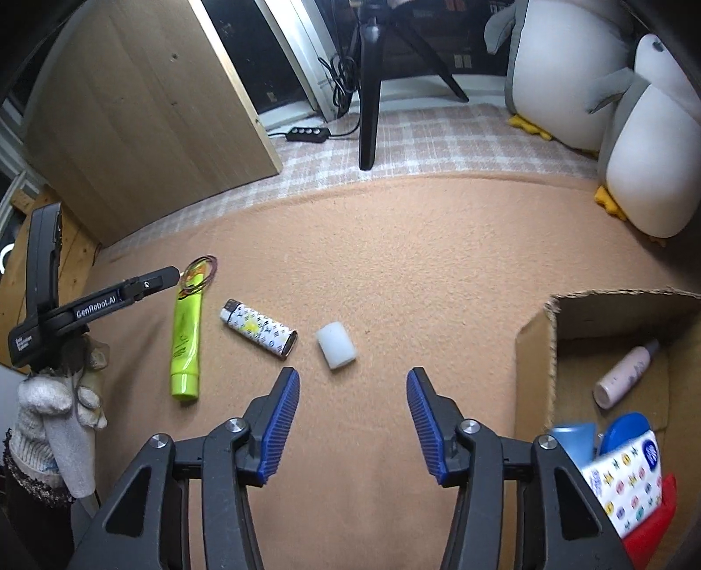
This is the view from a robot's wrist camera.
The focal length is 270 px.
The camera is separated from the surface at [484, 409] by 6 inches.
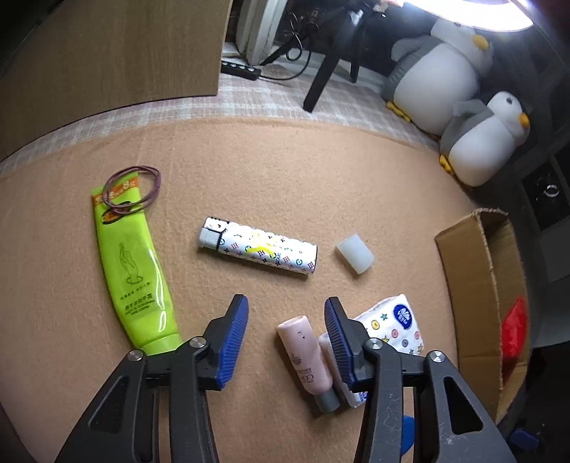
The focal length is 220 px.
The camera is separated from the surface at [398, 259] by 7 inches.
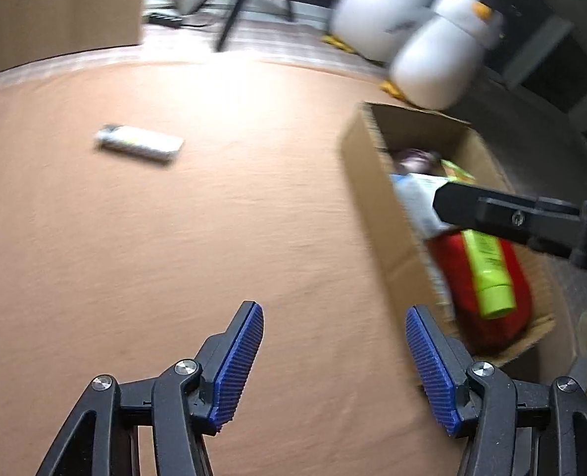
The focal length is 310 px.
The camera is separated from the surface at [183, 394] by 3 inches.
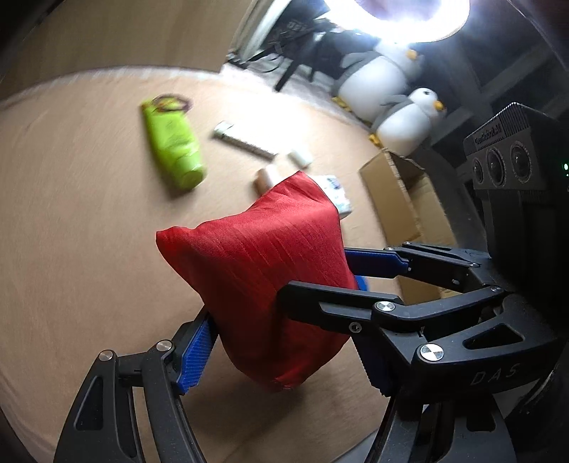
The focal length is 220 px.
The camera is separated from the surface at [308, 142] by 12 inches.
